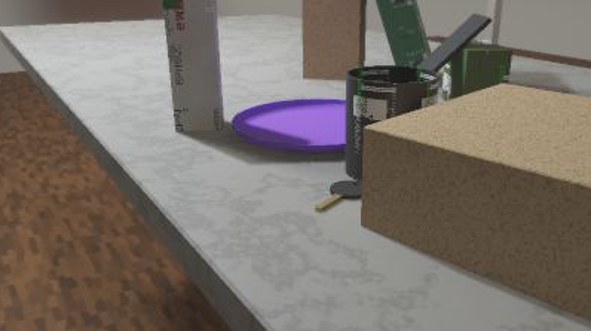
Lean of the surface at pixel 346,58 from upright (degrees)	0°
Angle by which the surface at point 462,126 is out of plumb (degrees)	90°
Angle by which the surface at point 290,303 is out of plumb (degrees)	90°
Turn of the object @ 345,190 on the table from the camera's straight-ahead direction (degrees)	21°
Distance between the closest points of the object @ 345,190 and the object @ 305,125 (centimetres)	5.6 cm
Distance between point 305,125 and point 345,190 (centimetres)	16.4 cm
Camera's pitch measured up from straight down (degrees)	69°
